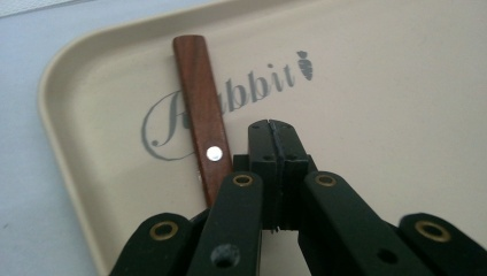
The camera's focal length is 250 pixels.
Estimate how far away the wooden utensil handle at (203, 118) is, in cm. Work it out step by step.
True size ≈ 1.5 cm
Edges: (188, 122), (222, 115)
Size in the image = √((222 - 188)² + (122 - 115)²) = 35 px
Depth = focal length × true size / size in the image = 250 × 1.5 / 35 = 10.7 cm
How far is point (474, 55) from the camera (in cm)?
17.9
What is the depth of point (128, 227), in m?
0.096
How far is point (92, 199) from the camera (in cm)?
9.2
